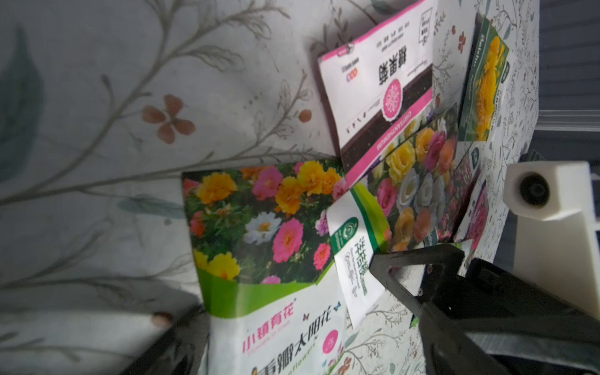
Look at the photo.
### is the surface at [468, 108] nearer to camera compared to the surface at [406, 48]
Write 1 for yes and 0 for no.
0

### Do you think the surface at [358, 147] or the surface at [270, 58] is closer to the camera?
surface at [270, 58]

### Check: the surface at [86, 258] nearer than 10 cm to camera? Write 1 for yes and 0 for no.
1

